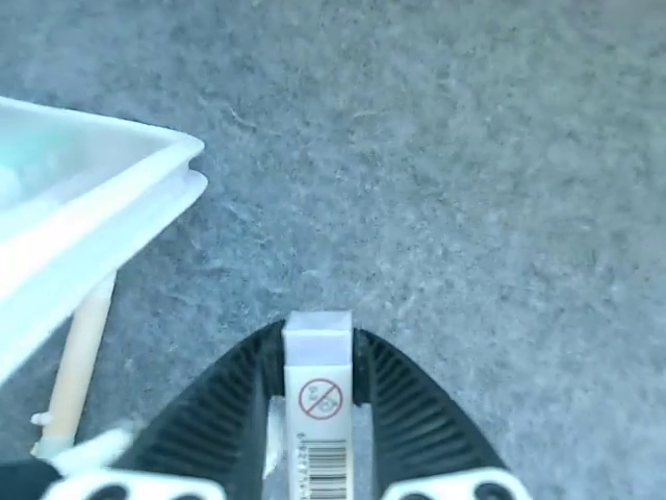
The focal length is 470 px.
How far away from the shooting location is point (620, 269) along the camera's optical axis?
0.652 ft

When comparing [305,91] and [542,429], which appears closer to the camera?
[542,429]

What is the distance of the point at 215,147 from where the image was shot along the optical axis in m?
0.21

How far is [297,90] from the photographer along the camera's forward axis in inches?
8.34

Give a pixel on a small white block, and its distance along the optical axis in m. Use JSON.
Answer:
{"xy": [317, 365], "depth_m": 0.115}

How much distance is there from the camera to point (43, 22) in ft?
0.72

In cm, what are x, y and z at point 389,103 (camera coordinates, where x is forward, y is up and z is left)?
(21.0, 6.6, -2.0)

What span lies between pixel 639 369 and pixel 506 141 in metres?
0.11

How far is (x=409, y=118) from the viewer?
0.21m

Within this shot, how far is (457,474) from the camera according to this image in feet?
0.26

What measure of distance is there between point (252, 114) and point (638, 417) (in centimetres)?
20.7

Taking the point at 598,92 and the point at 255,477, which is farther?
the point at 598,92

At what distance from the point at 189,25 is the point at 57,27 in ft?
0.21

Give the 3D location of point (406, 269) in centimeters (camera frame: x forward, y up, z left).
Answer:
(20.0, -0.8, -2.6)

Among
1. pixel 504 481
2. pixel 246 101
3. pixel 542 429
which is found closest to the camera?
pixel 504 481

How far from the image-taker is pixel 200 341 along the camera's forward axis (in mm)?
198

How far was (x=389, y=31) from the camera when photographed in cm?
21.5

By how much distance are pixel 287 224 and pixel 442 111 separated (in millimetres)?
85
